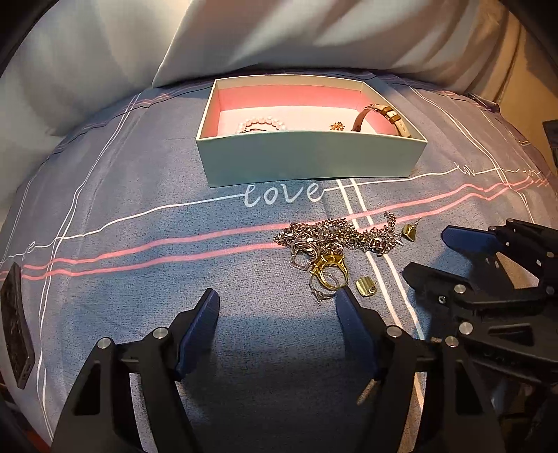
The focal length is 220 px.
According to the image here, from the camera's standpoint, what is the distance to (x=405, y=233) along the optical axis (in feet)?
0.488

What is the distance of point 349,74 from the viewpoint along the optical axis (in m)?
0.331

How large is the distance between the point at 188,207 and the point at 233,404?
0.140 meters

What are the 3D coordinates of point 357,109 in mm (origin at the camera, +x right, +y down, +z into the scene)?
(115, -183, 259)

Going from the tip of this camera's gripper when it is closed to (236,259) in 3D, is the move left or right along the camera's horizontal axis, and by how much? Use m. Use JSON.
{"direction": "left", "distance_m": 0.026}

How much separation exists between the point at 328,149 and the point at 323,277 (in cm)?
9.6

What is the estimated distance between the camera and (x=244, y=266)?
0.131 meters

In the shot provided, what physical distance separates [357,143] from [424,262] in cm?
10.7

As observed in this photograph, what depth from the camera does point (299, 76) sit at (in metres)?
0.215

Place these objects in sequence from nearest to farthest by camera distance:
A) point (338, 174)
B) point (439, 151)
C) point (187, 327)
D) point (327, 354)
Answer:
1. point (187, 327)
2. point (327, 354)
3. point (338, 174)
4. point (439, 151)

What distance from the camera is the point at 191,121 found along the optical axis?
0.769ft

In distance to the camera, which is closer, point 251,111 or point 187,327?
point 187,327

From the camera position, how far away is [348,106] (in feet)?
0.845

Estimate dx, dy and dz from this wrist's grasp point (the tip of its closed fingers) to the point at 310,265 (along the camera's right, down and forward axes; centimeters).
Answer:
(2.0, -1.5, 0.5)

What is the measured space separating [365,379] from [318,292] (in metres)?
0.062

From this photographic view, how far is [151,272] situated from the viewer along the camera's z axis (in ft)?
0.416

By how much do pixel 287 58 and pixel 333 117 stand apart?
0.587 ft

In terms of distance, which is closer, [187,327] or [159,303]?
[187,327]

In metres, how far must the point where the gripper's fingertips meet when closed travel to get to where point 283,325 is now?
0.025

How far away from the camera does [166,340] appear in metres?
0.067

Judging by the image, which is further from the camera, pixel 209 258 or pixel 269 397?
pixel 209 258

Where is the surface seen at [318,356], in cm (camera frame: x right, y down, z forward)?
(2.1, 6.6, 10.1)

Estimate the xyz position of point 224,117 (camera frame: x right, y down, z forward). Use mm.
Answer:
(-69, -146, 234)

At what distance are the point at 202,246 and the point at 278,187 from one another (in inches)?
2.99

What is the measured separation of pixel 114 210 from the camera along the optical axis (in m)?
0.159

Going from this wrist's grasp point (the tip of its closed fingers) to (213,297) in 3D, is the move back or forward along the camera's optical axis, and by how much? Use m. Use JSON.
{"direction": "back", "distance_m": 0.022}

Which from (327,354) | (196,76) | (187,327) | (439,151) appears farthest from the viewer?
(196,76)
